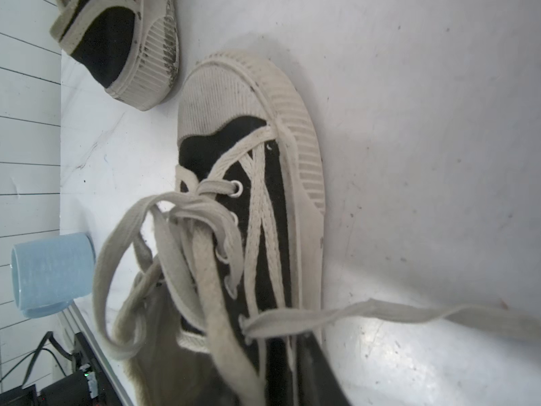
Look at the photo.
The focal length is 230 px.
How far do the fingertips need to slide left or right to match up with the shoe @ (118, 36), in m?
About 0.121 m left.
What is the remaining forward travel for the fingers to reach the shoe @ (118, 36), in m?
The shoe @ (118, 36) is 0.149 m ahead.
